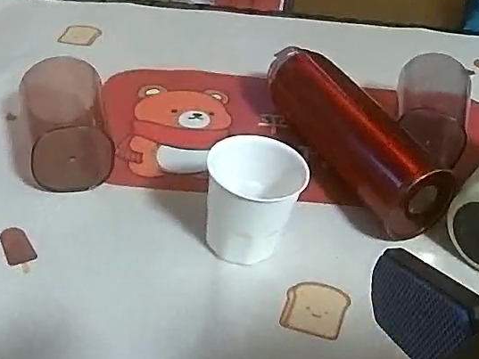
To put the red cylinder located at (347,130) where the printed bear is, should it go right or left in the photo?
Left.
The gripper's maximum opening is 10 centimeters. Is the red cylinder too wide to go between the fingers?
No.
